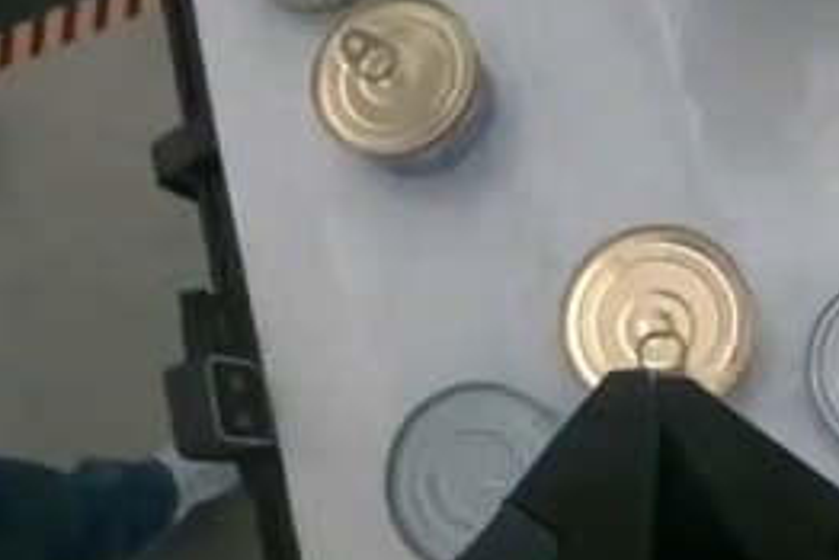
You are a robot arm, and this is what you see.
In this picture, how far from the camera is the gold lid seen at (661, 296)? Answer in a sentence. The gold lid seen at (661, 296) sits 45.8 centimeters from the camera.
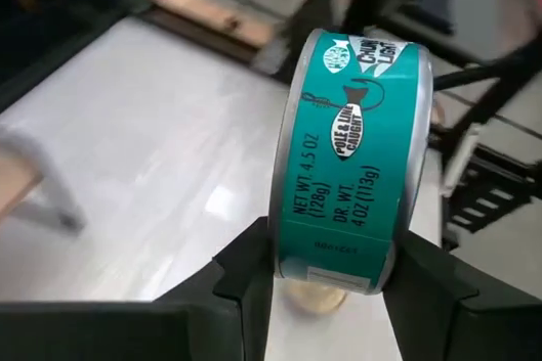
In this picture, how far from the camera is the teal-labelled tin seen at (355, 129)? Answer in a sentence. The teal-labelled tin seen at (355, 129) sits 7.7 centimeters from the camera.
